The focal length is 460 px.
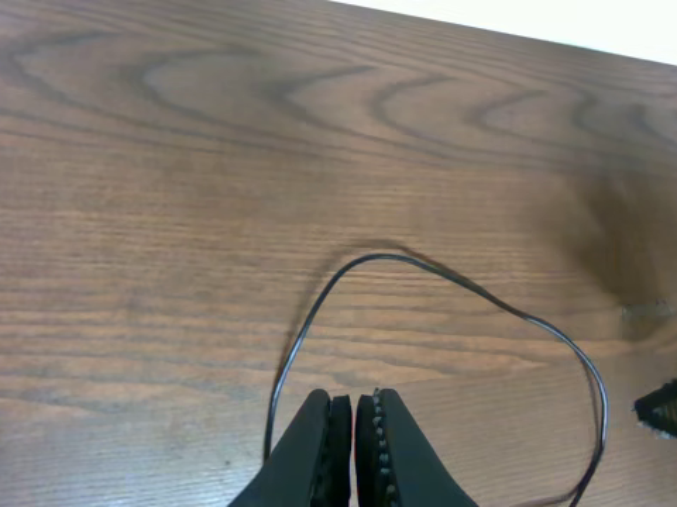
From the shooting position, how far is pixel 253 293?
0.355 metres

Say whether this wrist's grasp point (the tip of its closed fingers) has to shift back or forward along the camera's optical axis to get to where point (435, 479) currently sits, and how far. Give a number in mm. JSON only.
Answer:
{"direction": "back", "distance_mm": 34}

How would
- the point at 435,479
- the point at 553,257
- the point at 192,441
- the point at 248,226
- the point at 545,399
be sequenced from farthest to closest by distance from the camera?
1. the point at 553,257
2. the point at 545,399
3. the point at 248,226
4. the point at 192,441
5. the point at 435,479

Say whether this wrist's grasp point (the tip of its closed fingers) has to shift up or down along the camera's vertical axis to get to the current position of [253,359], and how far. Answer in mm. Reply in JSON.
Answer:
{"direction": "down", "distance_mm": 46}

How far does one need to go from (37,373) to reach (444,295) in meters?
0.311

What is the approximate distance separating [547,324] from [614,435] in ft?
0.415

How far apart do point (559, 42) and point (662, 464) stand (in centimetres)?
46.0

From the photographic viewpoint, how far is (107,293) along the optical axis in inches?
12.83

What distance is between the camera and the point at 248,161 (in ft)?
1.229

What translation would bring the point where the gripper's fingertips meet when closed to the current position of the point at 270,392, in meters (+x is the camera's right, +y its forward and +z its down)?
(-0.053, 0.250, 0.070)

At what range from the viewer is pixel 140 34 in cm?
36.8

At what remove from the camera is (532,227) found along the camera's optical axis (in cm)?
44.7

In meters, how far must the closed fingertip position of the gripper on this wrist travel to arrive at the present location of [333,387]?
0.273

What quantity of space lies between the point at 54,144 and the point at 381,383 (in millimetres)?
305

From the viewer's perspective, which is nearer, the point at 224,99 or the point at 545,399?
the point at 224,99

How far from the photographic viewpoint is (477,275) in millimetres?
417

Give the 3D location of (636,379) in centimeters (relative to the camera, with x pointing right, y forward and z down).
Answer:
(30.1, 44.9, 12.8)

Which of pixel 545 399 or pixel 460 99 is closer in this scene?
pixel 545 399

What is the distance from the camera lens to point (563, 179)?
1.546ft

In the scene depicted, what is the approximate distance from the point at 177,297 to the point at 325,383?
12.9cm

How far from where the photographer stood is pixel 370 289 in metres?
0.384

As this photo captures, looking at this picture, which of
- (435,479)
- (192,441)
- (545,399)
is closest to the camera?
(435,479)

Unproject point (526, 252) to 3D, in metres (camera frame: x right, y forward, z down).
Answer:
(0.183, 0.439, -0.001)

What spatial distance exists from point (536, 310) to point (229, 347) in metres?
0.284

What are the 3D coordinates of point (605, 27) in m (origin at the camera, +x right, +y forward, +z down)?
(0.293, 0.487, -0.248)

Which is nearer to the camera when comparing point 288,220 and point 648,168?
point 288,220

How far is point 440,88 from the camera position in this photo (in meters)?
0.446
